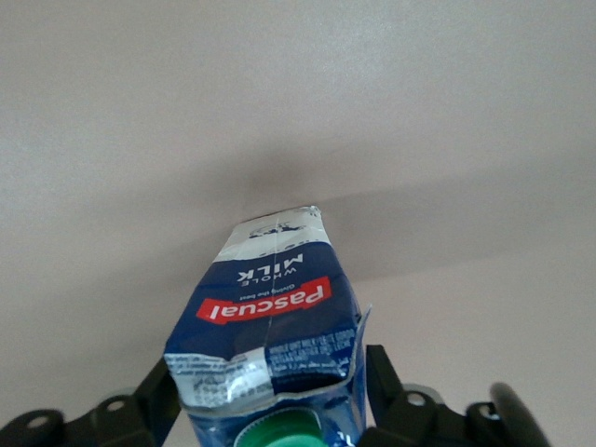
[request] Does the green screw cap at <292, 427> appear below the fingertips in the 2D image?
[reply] yes
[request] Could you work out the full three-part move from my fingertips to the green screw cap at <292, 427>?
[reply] right: 0.8 centimetres, down: 0.2 centimetres, back: 4.6 centimetres
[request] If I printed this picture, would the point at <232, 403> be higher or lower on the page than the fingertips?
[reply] lower
